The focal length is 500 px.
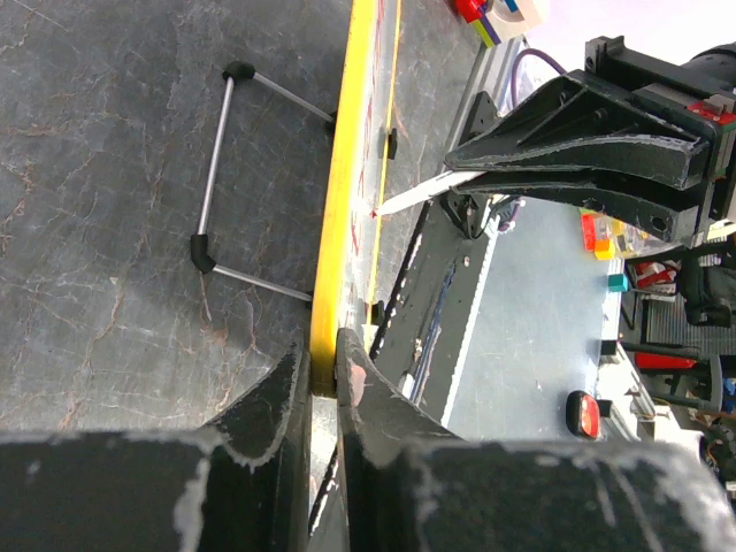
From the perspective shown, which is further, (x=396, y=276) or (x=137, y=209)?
(x=396, y=276)

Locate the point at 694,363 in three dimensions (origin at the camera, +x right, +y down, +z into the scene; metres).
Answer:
(2.469, 0.671, 3.946)

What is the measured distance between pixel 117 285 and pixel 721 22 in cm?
81.2

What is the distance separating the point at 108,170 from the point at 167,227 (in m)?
0.046

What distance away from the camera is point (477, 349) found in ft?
1.868

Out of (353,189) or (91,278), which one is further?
(91,278)

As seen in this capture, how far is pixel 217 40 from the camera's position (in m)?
0.344

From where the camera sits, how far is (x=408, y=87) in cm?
52.4

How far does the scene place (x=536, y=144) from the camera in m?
0.276

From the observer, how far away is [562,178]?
0.272m

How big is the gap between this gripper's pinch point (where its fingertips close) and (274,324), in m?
0.214

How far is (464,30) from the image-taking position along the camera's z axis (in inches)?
24.99

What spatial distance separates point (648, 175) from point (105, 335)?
28.8cm

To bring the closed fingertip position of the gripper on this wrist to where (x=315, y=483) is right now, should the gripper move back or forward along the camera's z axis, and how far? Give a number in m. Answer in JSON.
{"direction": "back", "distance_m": 0.105}

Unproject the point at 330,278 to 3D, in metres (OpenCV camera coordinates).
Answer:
(-0.010, 0.001, 0.123)

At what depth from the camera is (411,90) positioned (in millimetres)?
526

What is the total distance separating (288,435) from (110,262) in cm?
24.0

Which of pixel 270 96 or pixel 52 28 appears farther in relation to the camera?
pixel 270 96

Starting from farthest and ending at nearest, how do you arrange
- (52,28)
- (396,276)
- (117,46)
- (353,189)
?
(396,276), (117,46), (52,28), (353,189)

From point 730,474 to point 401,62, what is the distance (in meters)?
0.965

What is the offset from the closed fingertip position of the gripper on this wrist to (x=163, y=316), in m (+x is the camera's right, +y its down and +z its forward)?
(-0.110, 0.006, 0.143)

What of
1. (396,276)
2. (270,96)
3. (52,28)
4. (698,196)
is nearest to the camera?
(698,196)

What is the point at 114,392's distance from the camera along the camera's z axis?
0.265 m

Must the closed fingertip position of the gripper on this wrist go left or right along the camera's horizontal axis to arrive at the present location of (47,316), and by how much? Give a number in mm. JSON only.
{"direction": "left", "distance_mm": 152}

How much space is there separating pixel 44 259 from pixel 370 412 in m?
0.235

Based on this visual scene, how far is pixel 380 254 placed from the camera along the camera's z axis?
1.494 ft

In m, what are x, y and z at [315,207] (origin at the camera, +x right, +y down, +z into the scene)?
(-0.043, -0.055, 0.401)
